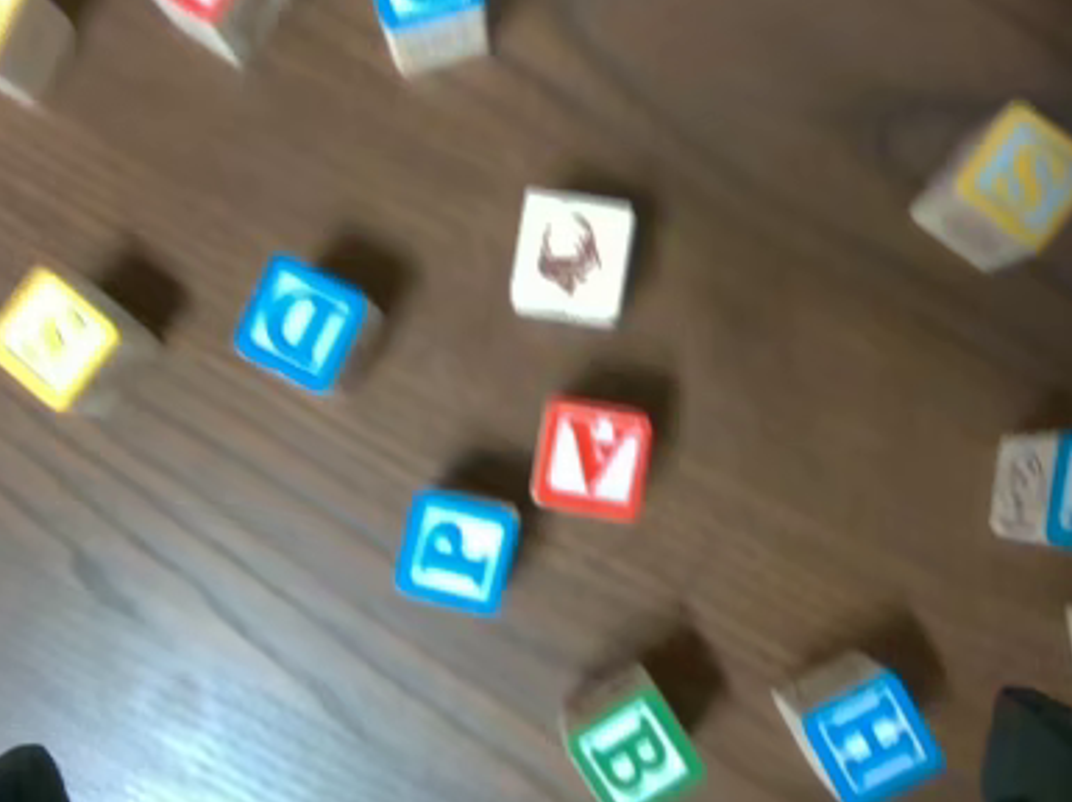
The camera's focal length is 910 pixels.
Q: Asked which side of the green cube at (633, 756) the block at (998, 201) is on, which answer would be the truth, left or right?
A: right
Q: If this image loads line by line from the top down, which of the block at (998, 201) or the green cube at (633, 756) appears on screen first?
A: the block
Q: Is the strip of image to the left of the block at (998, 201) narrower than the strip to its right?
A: no
